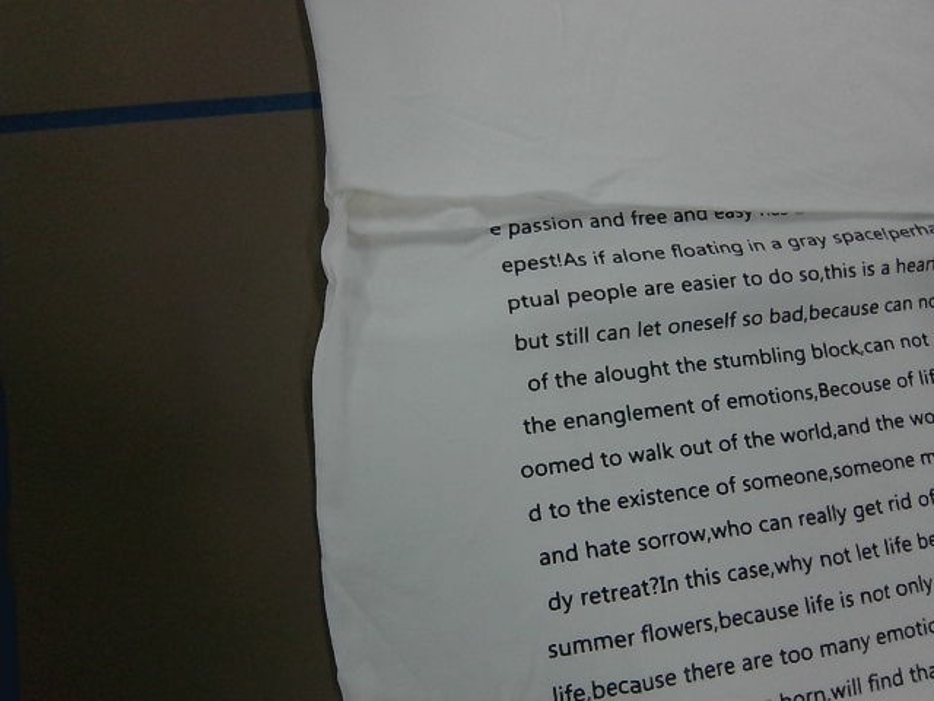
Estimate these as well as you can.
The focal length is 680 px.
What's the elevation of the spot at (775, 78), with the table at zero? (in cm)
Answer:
The spot at (775, 78) is 0.0 centimeters above the table.
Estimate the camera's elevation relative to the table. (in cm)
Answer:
The lens's height over the table is 35.5 centimeters.
